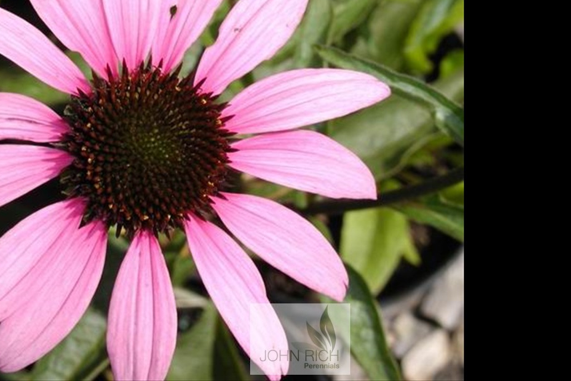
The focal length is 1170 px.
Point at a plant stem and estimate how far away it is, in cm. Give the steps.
Location: (388, 194)
Endpoints: (301, 212), (463, 177)
Apparent size = sqrt((463 - 301)^2 + (212 - 177)^2) = 166 px
Physical size: about 3.8 cm
Depth = focal length * physical size / apparent size = 1170 * 3.8 / 166 = 26.8 cm
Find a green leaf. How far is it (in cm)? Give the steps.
Location: (407, 91)
Endpoints: (320, 45), (463, 122)
Apparent size = sqrt((463 - 320)^2 + (122 - 45)^2) = 162 px
Physical size: about 3.4 cm
Depth = focal length * physical size / apparent size = 1170 * 3.4 / 162 = 24.6 cm
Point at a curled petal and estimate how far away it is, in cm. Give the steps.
Location: (302, 100)
Endpoints: (223, 113), (386, 84)
Apparent size = sqrt((386 - 223)^2 + (113 - 84)^2) = 166 px
Physical size: about 3.4 cm
Depth = focal length * physical size / apparent size = 1170 * 3.4 / 166 = 24.0 cm
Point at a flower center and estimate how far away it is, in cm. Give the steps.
Location: (145, 150)
Endpoints: (61, 176), (230, 133)
Apparent size = sqrt((230 - 61)^2 + (176 - 133)^2) = 174 px
Physical size: about 3.6 cm
Depth = focal length * physical size / apparent size = 1170 * 3.6 / 174 = 24.2 cm
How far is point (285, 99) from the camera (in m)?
0.241
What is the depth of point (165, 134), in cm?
24.4
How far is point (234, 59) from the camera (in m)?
0.248
